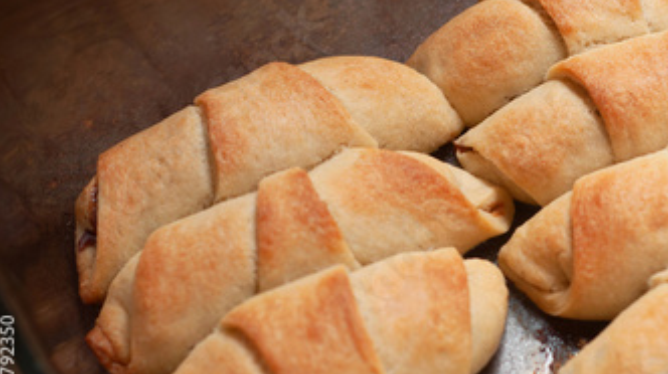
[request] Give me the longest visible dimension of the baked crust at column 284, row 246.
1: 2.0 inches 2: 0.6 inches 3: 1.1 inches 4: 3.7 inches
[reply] 4
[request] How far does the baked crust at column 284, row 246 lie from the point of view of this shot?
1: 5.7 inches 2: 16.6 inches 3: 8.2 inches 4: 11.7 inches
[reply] 4
